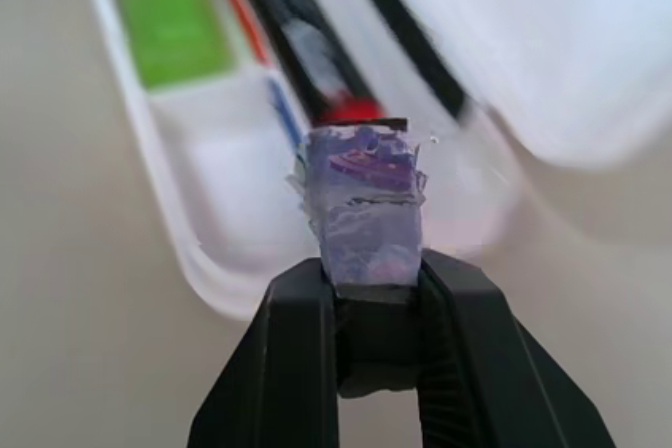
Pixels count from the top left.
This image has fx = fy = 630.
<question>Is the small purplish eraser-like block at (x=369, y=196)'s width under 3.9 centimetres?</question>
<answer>Yes.</answer>
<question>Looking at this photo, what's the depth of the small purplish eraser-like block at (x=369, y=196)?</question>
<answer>I'd estimate 9.4 centimetres.</answer>
